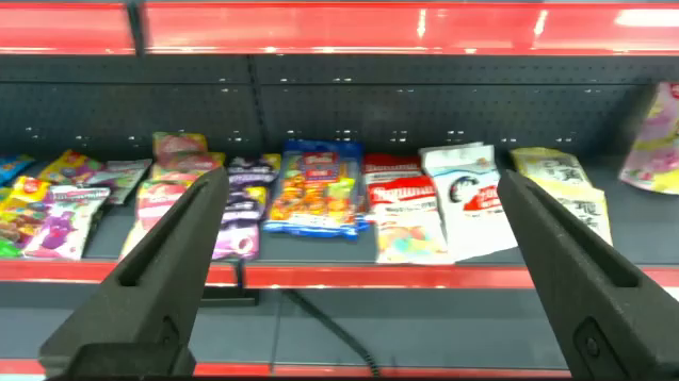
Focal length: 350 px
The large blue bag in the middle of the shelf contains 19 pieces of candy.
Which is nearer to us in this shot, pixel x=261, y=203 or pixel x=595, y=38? pixel x=595, y=38
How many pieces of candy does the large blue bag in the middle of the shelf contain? The large blue bag contains 19 pieces of candy.
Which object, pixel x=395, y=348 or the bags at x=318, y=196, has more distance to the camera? pixel x=395, y=348
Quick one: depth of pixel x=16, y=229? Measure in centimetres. roughly 62.9 centimetres
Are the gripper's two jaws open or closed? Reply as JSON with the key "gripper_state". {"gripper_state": "open"}
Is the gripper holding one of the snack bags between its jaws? No, it isn't holding any.
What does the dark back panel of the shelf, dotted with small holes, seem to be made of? It seems to be made of painted perforated metal.
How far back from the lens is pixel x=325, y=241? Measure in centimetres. roughly 61.4 centimetres
